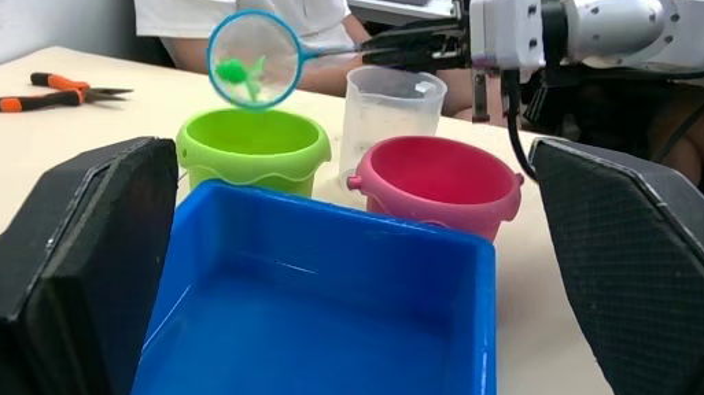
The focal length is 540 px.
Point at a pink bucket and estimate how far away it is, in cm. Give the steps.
Location: (435, 180)
Edge pixels: (360, 163), (519, 202)
Size in the image = √((519 − 360)² + (202 − 163)²) = 164 px
Real size ≈ 10.8 cm
Distance = focal length × real size ÷ size in the image = 540 × 10.8 ÷ 164 = 35.6 cm
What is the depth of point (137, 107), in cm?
65.7
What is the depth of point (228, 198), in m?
0.357
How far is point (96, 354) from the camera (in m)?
0.065
